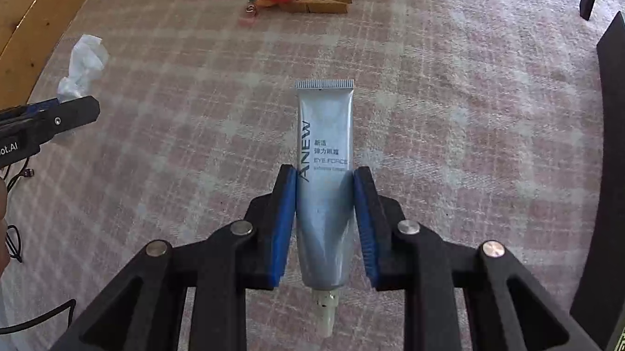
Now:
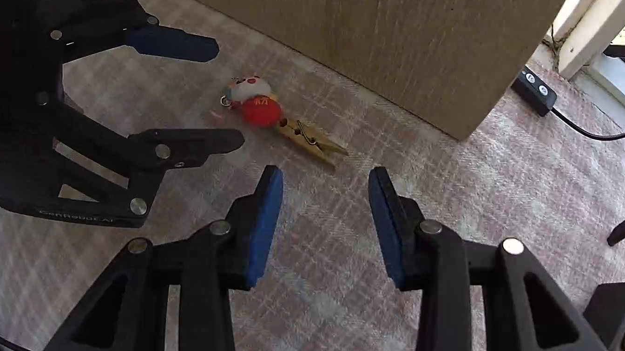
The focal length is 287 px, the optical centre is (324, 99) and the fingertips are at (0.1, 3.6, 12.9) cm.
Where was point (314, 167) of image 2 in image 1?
[331, 18]
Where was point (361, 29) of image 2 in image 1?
out of view
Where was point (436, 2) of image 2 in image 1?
out of view
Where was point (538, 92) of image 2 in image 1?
out of view
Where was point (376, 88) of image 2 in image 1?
out of view
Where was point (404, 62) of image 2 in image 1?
out of view
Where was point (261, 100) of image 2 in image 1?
out of view
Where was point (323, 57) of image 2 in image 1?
out of view
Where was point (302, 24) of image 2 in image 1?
out of view
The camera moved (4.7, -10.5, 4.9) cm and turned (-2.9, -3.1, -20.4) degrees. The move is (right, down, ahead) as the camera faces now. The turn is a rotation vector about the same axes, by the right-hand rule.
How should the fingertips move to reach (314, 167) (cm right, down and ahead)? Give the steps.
Match in image 1: (331, 18)
Lens distortion: small
Without the rotation = (331, 18) rotated by (2.9, 3.1, 20.4) degrees = (377, 12)
Shift in y = 12 − 167 = -155 px
Pixels from centre = 12 − 99 = -87 px
Depth = (focal length × move down − pixels from centre × move ahead) ÷ shift = (287 × (-10.5) − (-87) × 4.9) ÷ (-155) = (-3013.5 − (-426.3)) ÷ (-155) = -2587.2 ÷ (-155) = 16.7 cm
Right of the camera = (x − centre x) × depth ÷ focal length = (314 − 324) × 16.7 ÷ 287 = -0.6 cm
Down from the camera = (y − centre y) × depth ÷ focal length = (167 − 99) × 16.7 ÷ 287 = 4.0 cm
Offset = (right, down, depth) − fingertips = (-0.6, 4.0, 16.7) − (0.1, 3.6, 12.9) = (-0.7, 0.4, 3.8) cm
Between the fingers? no
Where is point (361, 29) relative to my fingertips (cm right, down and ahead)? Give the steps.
Match in image 1: out of view, so can't triangulate
Depth by eye ≈ 15.3 cm
Right of the camera ≈ 2.0 cm
Down from the camera ≈ -3.9 cm
Offset = (right, down, depth) − fingertips = (2.0, -3.9, 15.3) − (0.1, 3.6, 12.9) = (1.9, -7.5, 2.4) cm
Between the fingers? no
